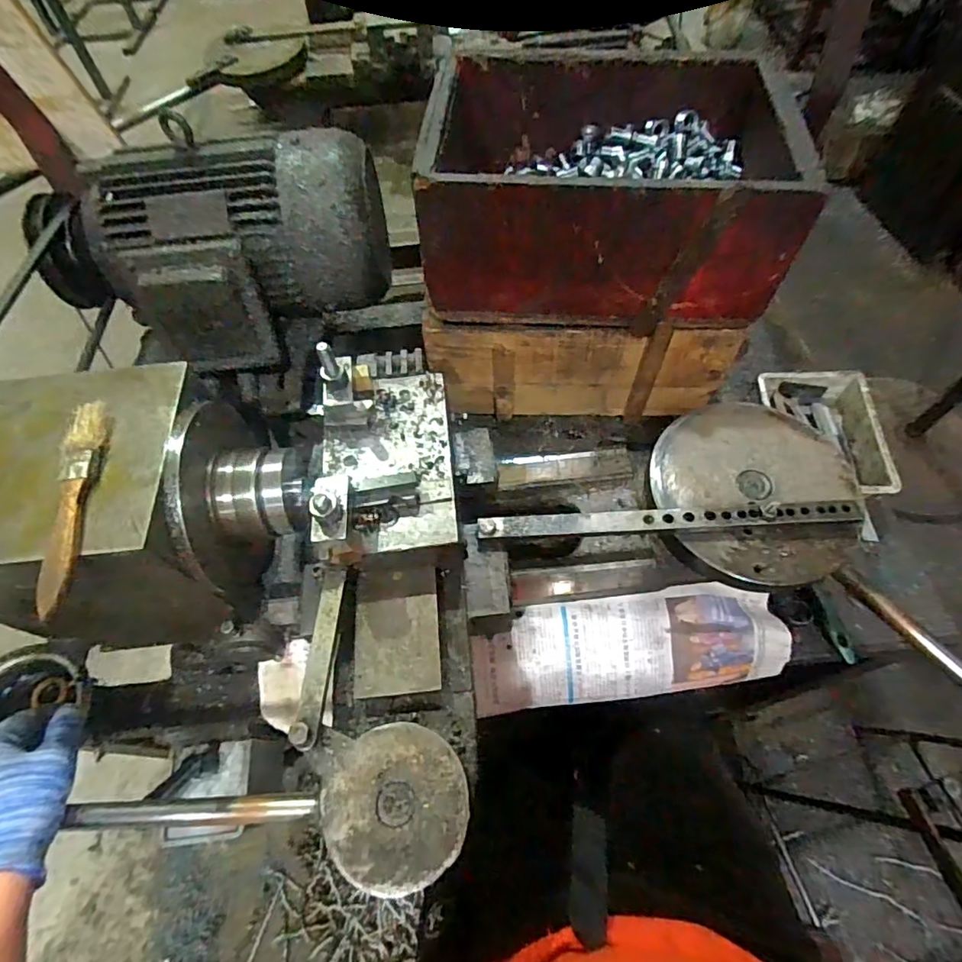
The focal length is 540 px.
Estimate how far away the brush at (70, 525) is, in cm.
34.4
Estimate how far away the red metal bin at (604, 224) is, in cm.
56.9
